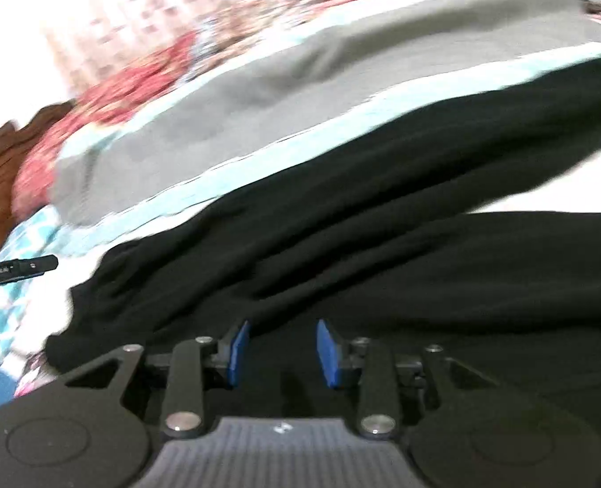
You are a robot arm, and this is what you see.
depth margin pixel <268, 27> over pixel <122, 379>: 648 mm
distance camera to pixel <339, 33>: 468 mm
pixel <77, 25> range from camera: 982 mm
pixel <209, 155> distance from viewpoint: 558 mm
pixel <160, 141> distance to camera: 666 mm
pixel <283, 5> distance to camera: 767 mm
